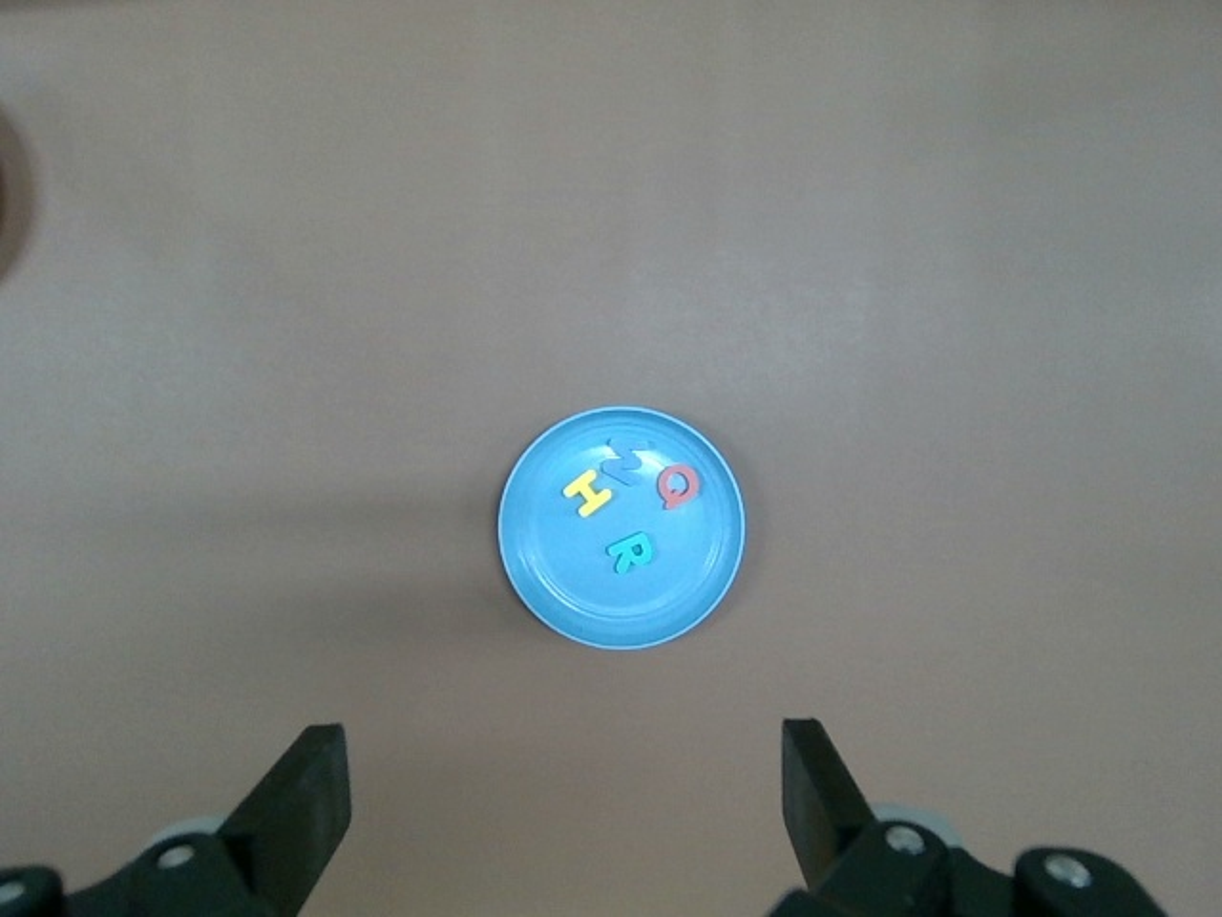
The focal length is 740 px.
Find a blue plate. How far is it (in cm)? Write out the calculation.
Position in the image: (621, 530)
Opposite edges: (499, 528), (743, 528)
Apparent size = 743 − 499 = 244 px
Actual size ≈ 19.7 cm
Distance = focal length × actual size / apparent size = 740 × 19.7 / 244 = 59.7 cm
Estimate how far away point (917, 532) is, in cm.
61.6
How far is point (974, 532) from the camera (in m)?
0.62
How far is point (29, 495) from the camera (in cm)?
61.8
